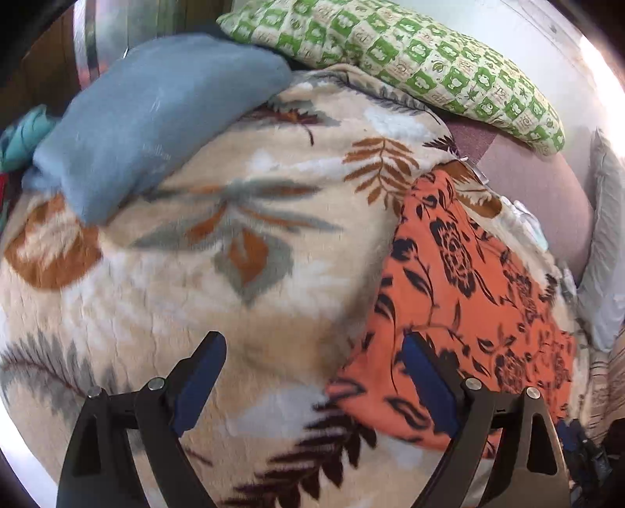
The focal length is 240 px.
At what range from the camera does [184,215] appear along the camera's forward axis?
166mm

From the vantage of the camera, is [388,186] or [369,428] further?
[388,186]

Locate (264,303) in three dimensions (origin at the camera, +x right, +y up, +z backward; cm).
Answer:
(-3.0, -2.2, -14.9)

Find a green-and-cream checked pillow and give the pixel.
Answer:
[399, 55]

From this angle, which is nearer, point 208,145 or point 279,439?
point 279,439

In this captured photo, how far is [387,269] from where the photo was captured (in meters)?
0.17

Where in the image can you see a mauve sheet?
(539, 188)

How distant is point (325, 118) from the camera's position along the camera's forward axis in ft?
0.90

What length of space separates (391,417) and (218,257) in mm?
157

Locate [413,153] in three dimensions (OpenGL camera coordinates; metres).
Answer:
(0.139, 0.156, -0.278)

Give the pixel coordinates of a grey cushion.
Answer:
(606,250)

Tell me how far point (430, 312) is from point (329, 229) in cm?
10.7

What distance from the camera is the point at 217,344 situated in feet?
0.32

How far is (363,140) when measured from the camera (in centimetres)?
25.9

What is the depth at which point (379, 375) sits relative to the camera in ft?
0.43

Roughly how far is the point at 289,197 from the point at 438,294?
151 mm

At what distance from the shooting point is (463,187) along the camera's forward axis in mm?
322

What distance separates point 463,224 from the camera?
233 mm

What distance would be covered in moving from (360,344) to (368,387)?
0.03 m

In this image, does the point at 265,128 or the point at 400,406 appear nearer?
the point at 400,406

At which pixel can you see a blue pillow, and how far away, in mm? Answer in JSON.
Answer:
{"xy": [156, 113], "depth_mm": 148}
